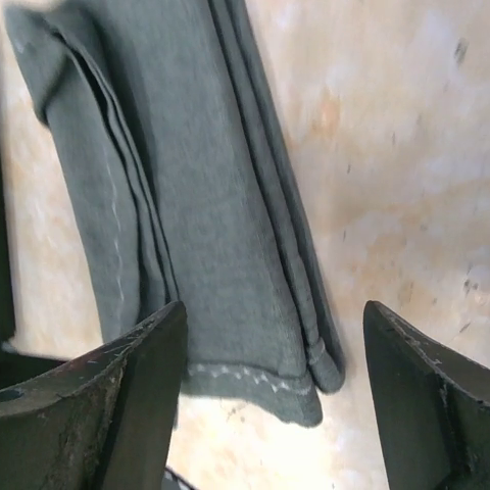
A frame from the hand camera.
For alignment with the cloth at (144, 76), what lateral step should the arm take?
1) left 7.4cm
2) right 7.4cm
1) left 7.4cm
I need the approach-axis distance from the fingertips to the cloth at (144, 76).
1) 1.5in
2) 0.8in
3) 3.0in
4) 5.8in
4) 5.8in
